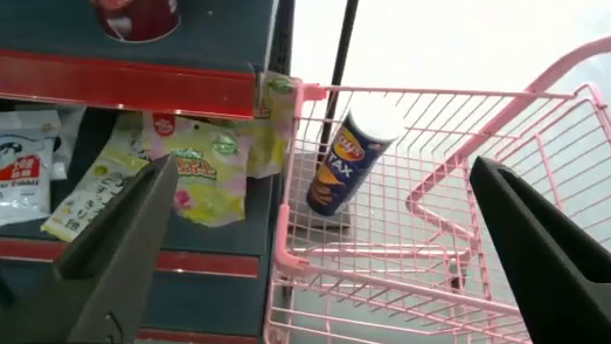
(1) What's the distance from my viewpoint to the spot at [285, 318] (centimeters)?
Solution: 104.9 centimeters.
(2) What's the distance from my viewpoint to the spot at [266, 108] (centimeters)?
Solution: 64.5 centimeters.
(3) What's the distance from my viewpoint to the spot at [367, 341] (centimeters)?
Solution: 108.6 centimeters.
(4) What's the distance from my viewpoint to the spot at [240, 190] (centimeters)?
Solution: 60.6 centimeters.
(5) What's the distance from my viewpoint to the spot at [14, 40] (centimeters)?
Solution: 29.4 centimeters.
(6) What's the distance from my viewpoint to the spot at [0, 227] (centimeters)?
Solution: 62.7 centimeters.
